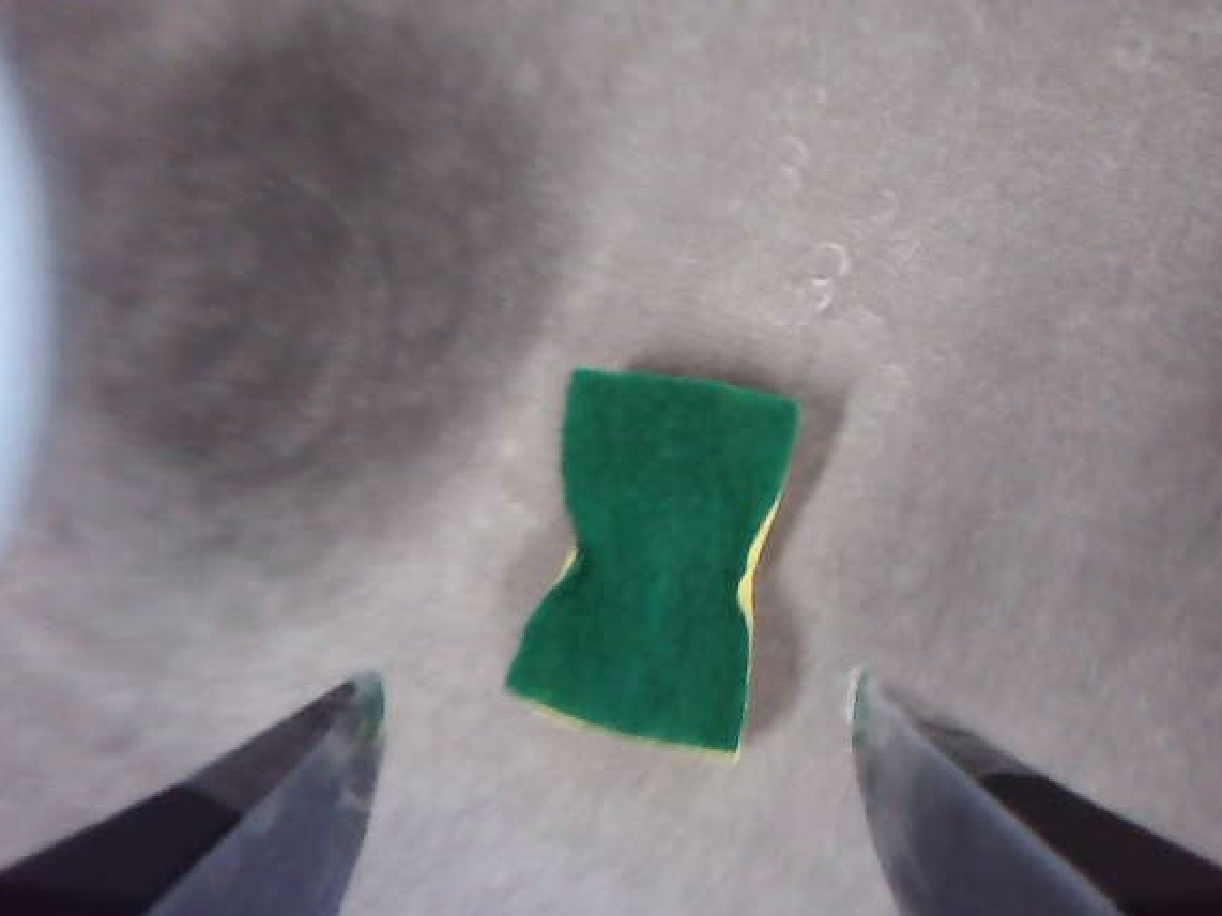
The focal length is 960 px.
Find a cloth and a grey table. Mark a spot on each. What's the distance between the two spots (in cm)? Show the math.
Cloth: pixel (658, 557), depth ≈ 26.1 cm
Grey table: pixel (1032, 322), depth ≈ 28.7 cm
Offset in the image plane ≈ 13.1 cm
Depth offset = 28.7 − 26.1 = 2.6 cm
Total distance = √(offset in the image plane² + depth offset²) = √(13.1² + 2.6²) = 13.4 cm
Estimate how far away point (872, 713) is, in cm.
12.7
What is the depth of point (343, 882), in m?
0.11
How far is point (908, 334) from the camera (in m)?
0.29
